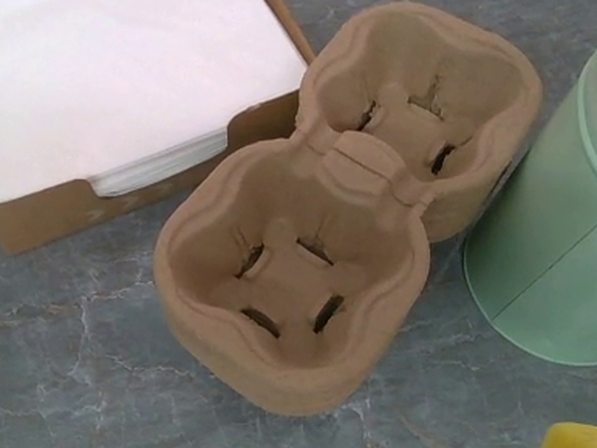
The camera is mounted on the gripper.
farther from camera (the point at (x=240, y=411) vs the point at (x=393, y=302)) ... the point at (x=240, y=411)
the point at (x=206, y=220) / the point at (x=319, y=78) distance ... 95mm
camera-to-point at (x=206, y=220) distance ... 267mm
